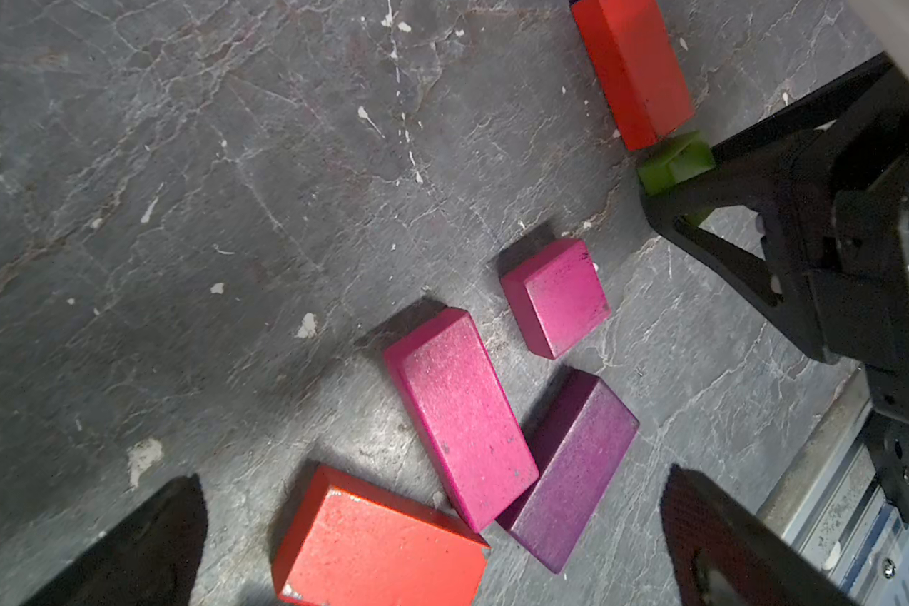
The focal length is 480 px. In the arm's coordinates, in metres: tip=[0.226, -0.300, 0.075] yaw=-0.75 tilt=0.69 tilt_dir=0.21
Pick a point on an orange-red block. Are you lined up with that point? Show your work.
Orange-red block: at (377, 559)
Spot straight below the gripper: (351, 422)
Gap right in the image ≈ 0.004 m
Gap up in the image ≈ -0.034 m
Image right, in the arm's axes = (cos(yaw), sin(yaw)) = (cos(-0.75), sin(-0.75)) = (0.732, -0.682)
Image up, in the arm's axes = (-sin(yaw), cos(yaw)) = (0.682, 0.732)
Move = gap right · image right + gap up · image up = 0.004 · (0.732, -0.682) + (-0.034) · (0.682, 0.732) = (-0.020, -0.028) m
New position = tip + move = (0.226, -0.300) + (-0.020, -0.028) = (0.206, -0.328) m
Distance to move = √((-0.020)² + (-0.028)²) = 0.034 m
Lined up (within 0.02 m)? 0.034 ≥ 0.02, so no
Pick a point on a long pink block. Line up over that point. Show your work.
Long pink block: at (439, 363)
Spot straight below the gripper: (351, 422)
Gap right in the image ≈ 0.023 m
Gap up in the image ≈ 0.018 m
Image right, in the arm's axes = (cos(yaw), sin(yaw)) = (cos(-0.75), sin(-0.75)) = (0.732, -0.682)
Image up, in the arm's axes = (-sin(yaw), cos(yaw)) = (0.682, 0.732)
Move = gap right · image right + gap up · image up = 0.023 · (0.732, -0.682) + 0.018 · (0.682, 0.732) = (0.029, -0.003) m
New position = tip + move = (0.226, -0.300) + (0.029, -0.003) = (0.255, -0.303) m
Distance to move = √(0.029² + (-0.003)²) = 0.029 m
Lined up before the move (within 0.02 m)? 0.029 ≥ 0.02, so no
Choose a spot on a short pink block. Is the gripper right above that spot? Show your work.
Short pink block: at (553, 288)
Spot straight below the gripper: (351, 422)
Gap right in the image ≈ 0.066 m
Gap up in the image ≈ 0.039 m
Image right, in the arm's axes = (cos(yaw), sin(yaw)) = (cos(-0.75), sin(-0.75)) = (0.732, -0.682)
Image up, in the arm's axes = (-sin(yaw), cos(yaw)) = (0.682, 0.732)
Move = gap right · image right + gap up · image up = 0.066 · (0.732, -0.682) + 0.039 · (0.682, 0.732) = (0.075, -0.016) m
New position = tip + move = (0.226, -0.300) + (0.075, -0.016) = (0.301, -0.316) m
Distance to move = √(0.075² + (-0.016)²) = 0.077 m
Lined up (within 0.02 m)? 0.077 ≥ 0.02, so no
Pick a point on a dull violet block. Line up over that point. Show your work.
Dull violet block: at (586, 431)
Spot straight below the gripper: (351, 422)
Gap right in the image ≈ 0.083 m
Gap up in the image ≈ -0.010 m
Image right, in the arm's axes = (cos(yaw), sin(yaw)) = (cos(-0.75), sin(-0.75)) = (0.732, -0.682)
Image up, in the arm's axes = (-sin(yaw), cos(yaw)) = (0.682, 0.732)
Move = gap right · image right + gap up · image up = 0.083 · (0.732, -0.682) + (-0.010) · (0.682, 0.732) = (0.054, -0.064) m
New position = tip + move = (0.226, -0.300) + (0.054, -0.064) = (0.280, -0.364) m
Distance to move = √(0.054² + (-0.064)²) = 0.084 m
Lined up before the move (within 0.02 m)? 0.084 ≥ 0.02, so no
